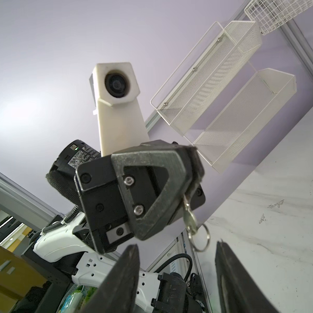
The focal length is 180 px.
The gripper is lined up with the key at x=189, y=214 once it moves 0.009 m right and 0.013 m up.
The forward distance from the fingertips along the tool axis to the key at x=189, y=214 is 0.012 m.
